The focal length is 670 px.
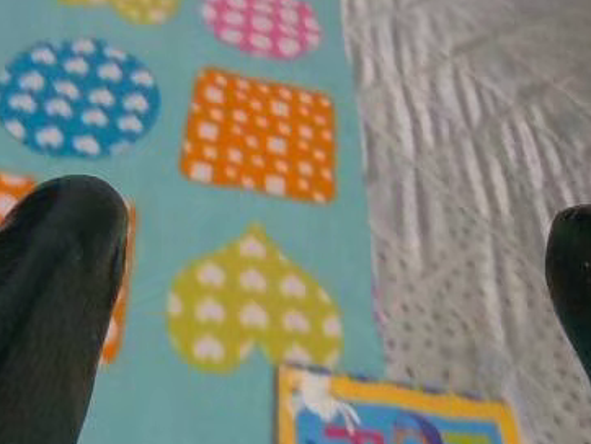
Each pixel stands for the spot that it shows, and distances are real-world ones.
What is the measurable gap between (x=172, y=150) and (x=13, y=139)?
12.0cm

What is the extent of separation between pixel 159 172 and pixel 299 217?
11.7 centimetres

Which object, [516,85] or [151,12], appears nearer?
[151,12]

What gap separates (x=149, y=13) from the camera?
636mm

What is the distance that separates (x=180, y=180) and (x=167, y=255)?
0.073m

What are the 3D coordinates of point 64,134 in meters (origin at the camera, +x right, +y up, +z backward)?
(-0.180, 0.068, -0.518)

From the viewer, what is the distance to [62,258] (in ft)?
0.252

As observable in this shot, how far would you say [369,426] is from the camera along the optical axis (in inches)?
17.58

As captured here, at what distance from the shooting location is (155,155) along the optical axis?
534 millimetres

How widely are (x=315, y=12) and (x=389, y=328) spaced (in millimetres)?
387

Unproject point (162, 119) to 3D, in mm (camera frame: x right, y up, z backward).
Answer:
(-112, 86, -559)

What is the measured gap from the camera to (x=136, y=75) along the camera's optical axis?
0.581 m

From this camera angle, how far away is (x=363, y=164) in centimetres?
60.5

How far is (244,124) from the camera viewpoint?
58.5 cm

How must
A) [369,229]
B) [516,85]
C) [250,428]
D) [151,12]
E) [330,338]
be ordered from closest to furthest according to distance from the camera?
[250,428] → [330,338] → [369,229] → [151,12] → [516,85]

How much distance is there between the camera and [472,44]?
2.616 ft

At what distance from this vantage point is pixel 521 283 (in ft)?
1.904

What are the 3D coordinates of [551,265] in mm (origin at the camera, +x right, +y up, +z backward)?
(40, -7, -103)

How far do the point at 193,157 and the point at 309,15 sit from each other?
0.267 m

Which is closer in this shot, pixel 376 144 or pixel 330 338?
pixel 330 338

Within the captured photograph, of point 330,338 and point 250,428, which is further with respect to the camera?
point 330,338

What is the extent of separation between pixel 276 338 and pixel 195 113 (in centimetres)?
21.7

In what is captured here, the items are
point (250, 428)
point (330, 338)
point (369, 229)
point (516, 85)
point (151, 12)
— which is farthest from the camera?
point (516, 85)
